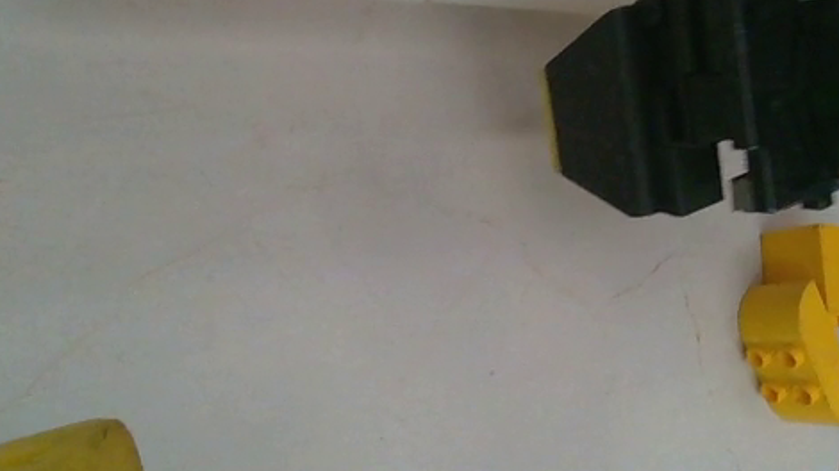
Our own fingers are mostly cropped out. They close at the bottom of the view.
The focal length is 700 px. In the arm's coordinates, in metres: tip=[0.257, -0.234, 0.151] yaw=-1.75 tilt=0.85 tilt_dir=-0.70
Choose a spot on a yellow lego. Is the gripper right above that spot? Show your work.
Yellow lego: at (827, 256)
Where the gripper would land: (269, 416)
Error right in the image ≈ 0.213 m
Error up in the image ≈ 0.057 m
Image right, in the arm's axes = (cos(yaw), sin(yaw)) = (cos(-1.75), sin(-1.75)) = (-0.178, -0.984)
Image up, in the arm's axes = (-sin(yaw), cos(yaw)) = (0.984, -0.178)
Move = error right * image right + error up * image up = 0.213 * (-0.178, -0.984) + 0.057 * (0.984, -0.178) = (0.018, -0.220) m
New position = tip + move = (0.257, -0.234) + (0.018, -0.220) = (0.275, -0.454) m
Length of the move = sqrt(0.018^2 + (-0.220)^2) = 0.221 m
Lined up (within 0.02 m)? 0.221 >= 0.02, so no
